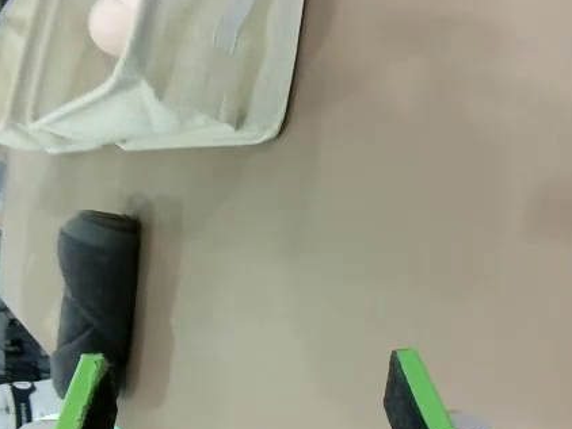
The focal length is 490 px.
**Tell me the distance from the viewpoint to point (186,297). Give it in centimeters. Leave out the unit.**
41.9

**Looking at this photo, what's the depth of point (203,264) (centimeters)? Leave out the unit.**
40.5

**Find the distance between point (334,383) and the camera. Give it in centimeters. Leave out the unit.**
29.5

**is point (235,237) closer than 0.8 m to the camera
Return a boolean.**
true

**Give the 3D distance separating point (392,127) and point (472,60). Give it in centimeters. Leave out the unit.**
6.3

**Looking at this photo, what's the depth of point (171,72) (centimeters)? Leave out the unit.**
28.8

